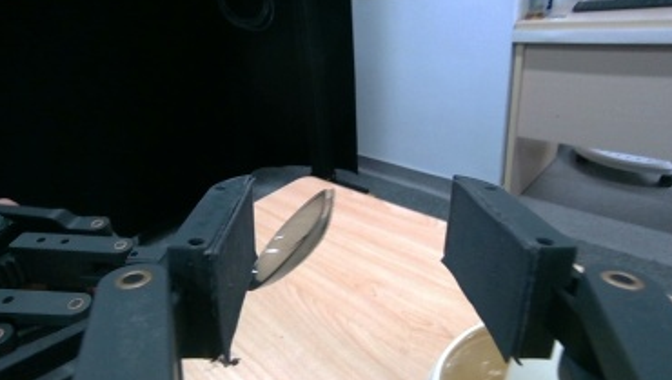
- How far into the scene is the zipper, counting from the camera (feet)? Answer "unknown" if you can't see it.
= unknown
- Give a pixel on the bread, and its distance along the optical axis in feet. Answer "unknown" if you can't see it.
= unknown
- Depth reading at the spot at pixel (369, 359) (feet)?
= 1.3
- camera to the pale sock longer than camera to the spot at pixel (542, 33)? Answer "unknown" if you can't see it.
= unknown
- quick check: the cup or the spot at pixel (540, 186) closer to cam? Answer "unknown" if you can't see it.
= cup
- Now determine: the spot at pixel (64, 144) or the spot at pixel (289, 60), which is farther from the camera?
= spot at pixel (289, 60)
